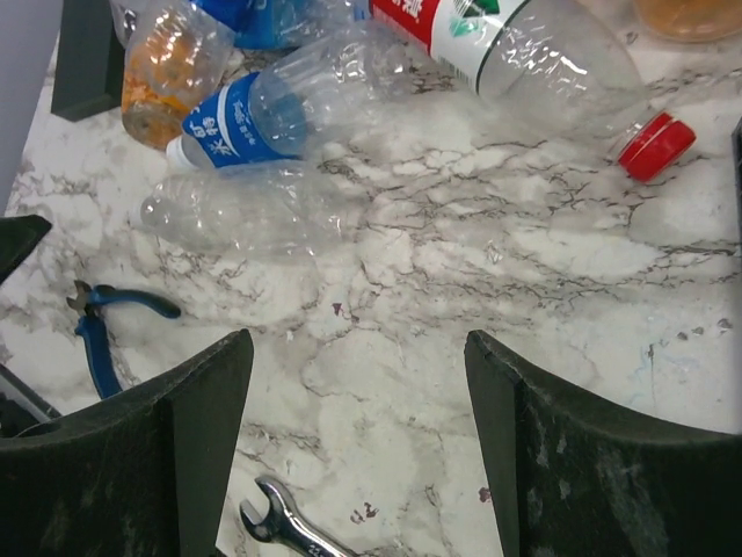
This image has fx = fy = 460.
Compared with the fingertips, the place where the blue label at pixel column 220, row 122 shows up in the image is higher.
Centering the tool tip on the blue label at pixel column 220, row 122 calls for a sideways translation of 10.1 centimeters to the left.
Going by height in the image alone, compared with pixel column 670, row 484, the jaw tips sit higher.
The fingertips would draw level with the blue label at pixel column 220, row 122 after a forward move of 21.0 centimeters.
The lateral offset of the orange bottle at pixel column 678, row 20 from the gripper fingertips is 16.2 centimeters to the right.
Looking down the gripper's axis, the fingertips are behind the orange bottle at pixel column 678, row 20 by 16.7 centimeters.
